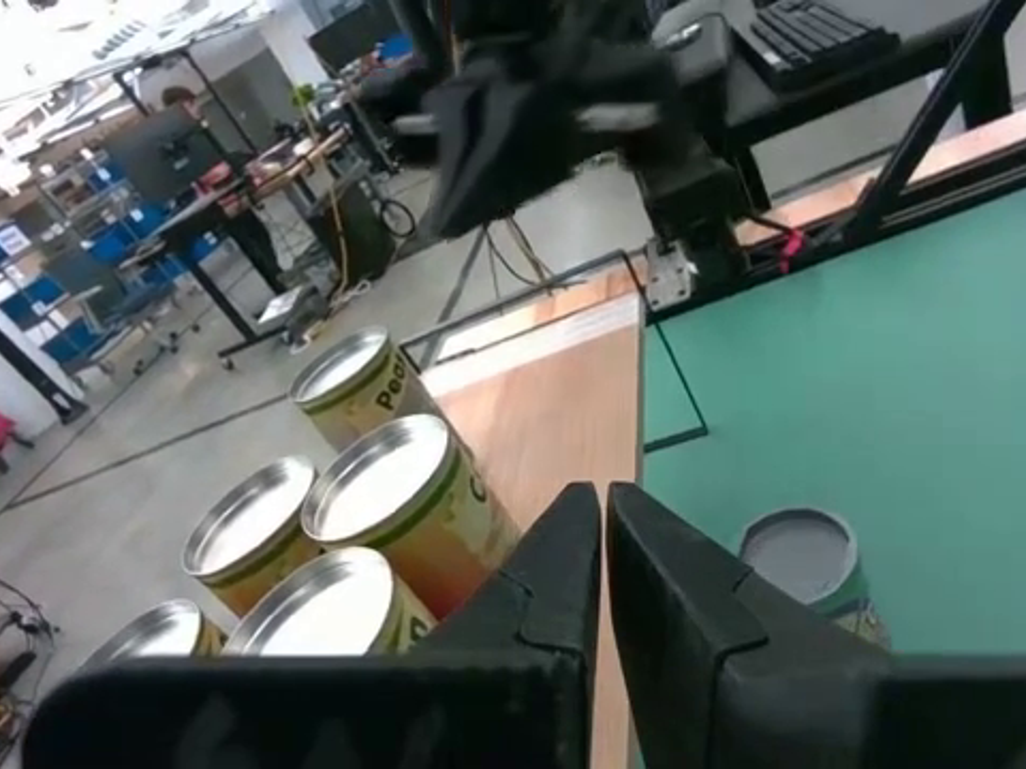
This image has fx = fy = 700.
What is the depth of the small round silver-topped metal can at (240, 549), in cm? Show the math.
Physical span ≈ 5.4 cm
Endpoints: (201, 582), (305, 497)
Apparent span = √((305 − 201)² + (582 − 497)²) = 134 px
Depth = focal length × physical span / apparent span = 700 × 5.4 / 134 = 28.2 cm
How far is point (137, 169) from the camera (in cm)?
373.5
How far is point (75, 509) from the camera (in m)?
3.80
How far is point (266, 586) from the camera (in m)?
0.28
